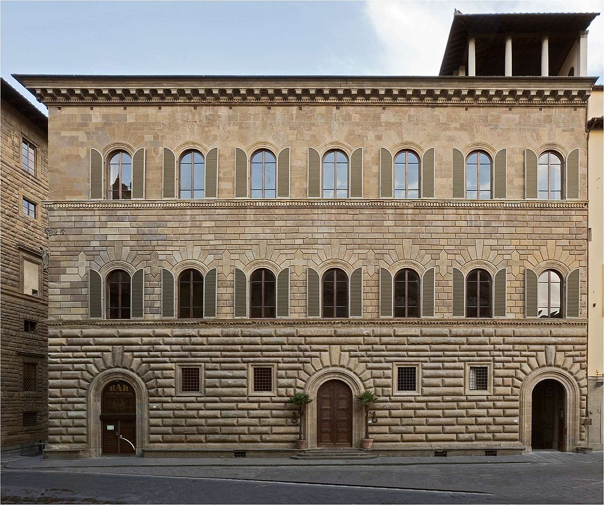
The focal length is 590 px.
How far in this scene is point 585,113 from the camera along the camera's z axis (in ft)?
73.6

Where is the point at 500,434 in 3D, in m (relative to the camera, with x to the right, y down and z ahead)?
(7.27, 6.68, 21.50)

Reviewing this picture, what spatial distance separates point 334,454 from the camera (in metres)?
21.0

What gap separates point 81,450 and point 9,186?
12550 millimetres

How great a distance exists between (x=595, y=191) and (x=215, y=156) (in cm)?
1460

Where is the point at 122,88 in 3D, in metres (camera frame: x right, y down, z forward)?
(-6.75, -6.17, 22.05)

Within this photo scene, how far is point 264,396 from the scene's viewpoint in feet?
70.9

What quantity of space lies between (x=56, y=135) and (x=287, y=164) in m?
8.88

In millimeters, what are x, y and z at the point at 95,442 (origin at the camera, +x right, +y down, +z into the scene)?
(-7598, 6973, 21562)

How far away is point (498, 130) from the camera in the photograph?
22.4m

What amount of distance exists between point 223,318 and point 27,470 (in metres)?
8.26

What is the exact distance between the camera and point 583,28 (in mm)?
23109

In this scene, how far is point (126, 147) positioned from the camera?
22.4 m

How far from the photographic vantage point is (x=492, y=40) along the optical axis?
24547 mm

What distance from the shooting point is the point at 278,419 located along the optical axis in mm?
21469

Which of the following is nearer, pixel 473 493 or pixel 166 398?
pixel 473 493

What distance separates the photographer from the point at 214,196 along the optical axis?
22.2 metres

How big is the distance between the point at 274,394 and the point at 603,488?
10.9 m

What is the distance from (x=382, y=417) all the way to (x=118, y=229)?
12089 millimetres

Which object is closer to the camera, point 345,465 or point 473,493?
point 473,493
